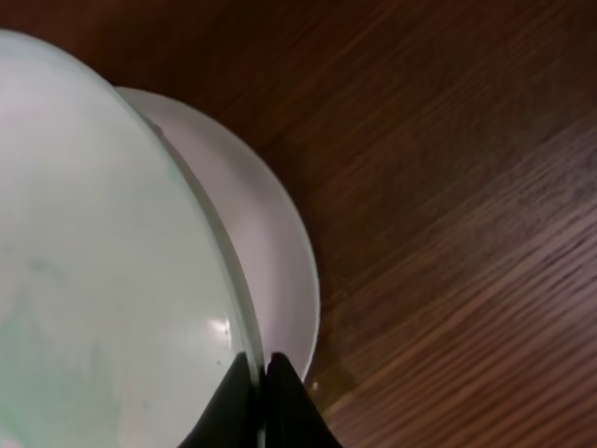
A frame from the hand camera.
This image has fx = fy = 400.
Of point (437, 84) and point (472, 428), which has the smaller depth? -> Point (437, 84)
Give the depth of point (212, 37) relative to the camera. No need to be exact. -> 17 cm
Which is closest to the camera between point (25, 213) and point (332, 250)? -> Point (25, 213)
